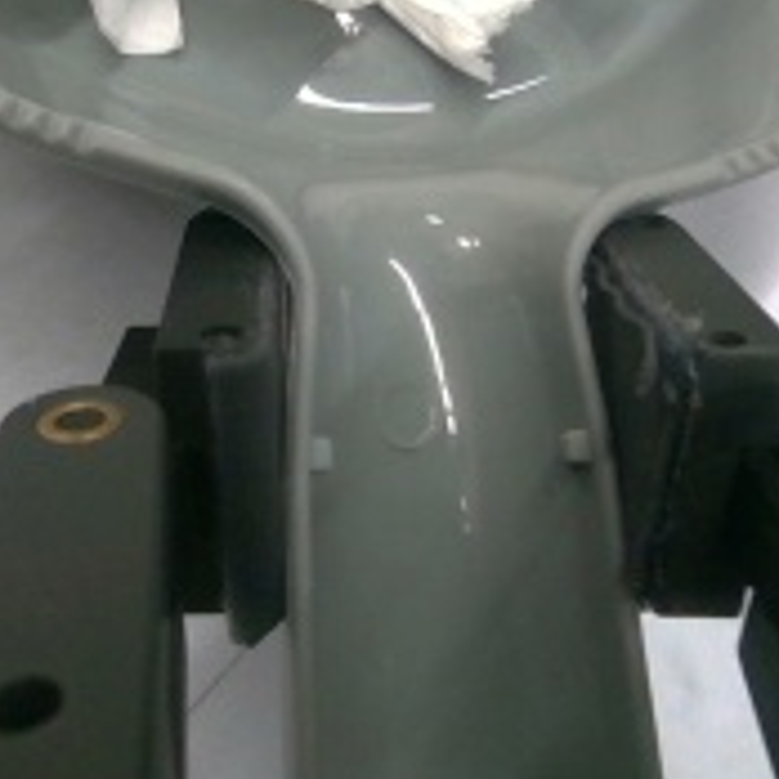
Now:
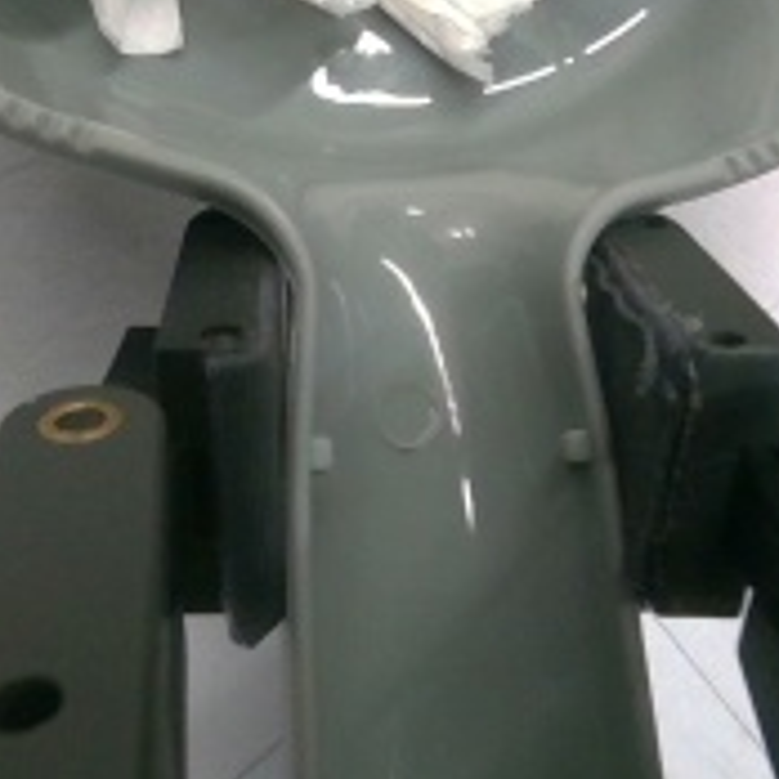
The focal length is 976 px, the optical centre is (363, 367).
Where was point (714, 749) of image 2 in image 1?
hidden
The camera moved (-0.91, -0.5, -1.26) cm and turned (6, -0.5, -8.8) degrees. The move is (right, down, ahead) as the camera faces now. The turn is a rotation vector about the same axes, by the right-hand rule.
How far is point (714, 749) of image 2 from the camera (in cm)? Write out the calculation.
In image 1: hidden, so can't triangulate
Depth by eye ≈ 14.4 cm
